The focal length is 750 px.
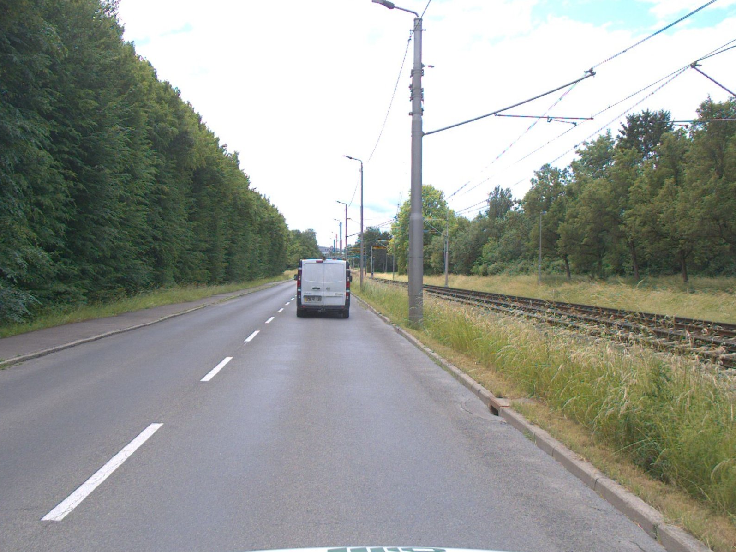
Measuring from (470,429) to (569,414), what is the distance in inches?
46.9

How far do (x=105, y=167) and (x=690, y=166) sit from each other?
3115cm

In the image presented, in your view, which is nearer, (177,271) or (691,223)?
(691,223)

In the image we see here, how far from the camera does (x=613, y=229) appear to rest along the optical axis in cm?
5480

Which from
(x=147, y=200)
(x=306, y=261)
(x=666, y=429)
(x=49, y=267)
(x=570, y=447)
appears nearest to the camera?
(x=666, y=429)

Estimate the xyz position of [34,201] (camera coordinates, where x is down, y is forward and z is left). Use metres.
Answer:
(-2.06, 21.44, 9.71)

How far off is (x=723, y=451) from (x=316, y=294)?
65.6ft

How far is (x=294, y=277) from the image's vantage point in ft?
93.4

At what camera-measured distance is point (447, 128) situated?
21941mm

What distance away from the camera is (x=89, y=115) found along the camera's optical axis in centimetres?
2601

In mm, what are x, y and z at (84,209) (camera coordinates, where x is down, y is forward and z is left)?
(-2195, 25442, 9799)

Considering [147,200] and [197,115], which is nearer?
[147,200]

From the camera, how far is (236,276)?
72350 millimetres

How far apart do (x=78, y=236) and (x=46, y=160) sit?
5.12 m

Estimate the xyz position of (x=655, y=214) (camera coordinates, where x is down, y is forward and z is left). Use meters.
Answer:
(-3.56, 45.63, -17.37)

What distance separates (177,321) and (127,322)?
5.67ft

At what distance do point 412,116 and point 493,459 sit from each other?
657 inches

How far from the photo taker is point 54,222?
22.7m

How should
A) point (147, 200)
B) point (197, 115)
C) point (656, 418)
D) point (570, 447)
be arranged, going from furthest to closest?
point (197, 115), point (147, 200), point (570, 447), point (656, 418)

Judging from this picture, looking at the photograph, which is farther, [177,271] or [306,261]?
[177,271]

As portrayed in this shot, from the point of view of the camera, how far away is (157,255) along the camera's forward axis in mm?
39803

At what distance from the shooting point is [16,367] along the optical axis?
40.9ft

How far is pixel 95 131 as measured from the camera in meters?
26.2
